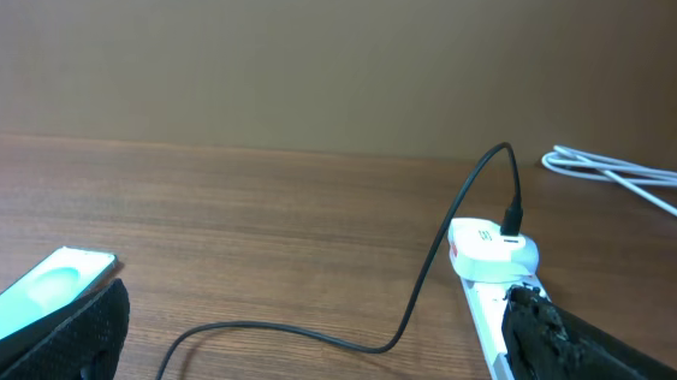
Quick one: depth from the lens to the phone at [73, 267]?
About 36.4 cm from the camera.
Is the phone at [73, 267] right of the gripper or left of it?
For the phone at [73, 267], it's left.
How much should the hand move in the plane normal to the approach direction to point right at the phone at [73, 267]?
Move 23.0 cm left and 17.0 cm down.
